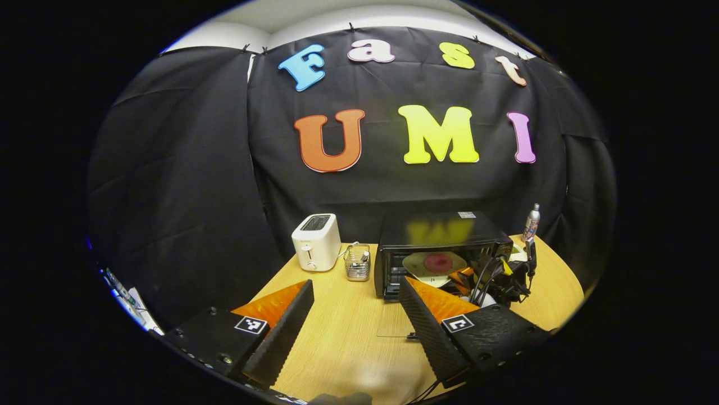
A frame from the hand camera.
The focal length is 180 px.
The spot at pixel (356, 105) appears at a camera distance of 0.626 meters.
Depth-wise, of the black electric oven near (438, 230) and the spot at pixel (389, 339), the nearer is the spot at pixel (389, 339).
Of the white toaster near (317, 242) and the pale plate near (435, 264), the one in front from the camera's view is the pale plate.
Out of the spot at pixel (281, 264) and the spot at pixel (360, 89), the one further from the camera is the spot at pixel (281, 264).
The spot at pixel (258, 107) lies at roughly 0.619 meters from the camera.
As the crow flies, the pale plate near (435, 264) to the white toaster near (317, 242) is 0.337 meters.
